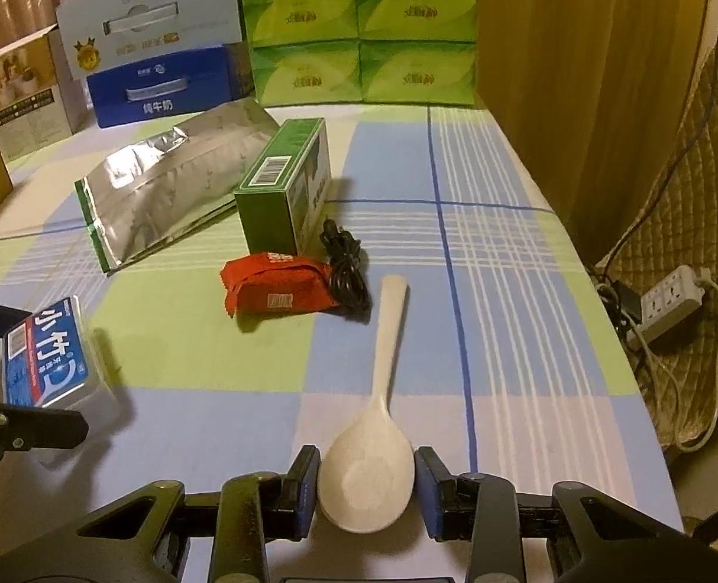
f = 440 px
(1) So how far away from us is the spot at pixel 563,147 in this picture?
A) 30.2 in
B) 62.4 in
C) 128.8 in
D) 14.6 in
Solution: A
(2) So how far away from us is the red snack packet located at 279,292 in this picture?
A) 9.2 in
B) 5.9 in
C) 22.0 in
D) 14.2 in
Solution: A
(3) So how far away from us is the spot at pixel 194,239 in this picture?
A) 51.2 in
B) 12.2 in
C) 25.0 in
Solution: B
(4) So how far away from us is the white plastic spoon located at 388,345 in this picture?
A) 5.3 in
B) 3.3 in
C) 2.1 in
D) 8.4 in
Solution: D
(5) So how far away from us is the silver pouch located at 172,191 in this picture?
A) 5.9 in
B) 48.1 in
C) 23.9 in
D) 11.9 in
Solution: D
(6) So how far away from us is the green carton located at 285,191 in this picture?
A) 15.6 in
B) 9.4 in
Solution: B
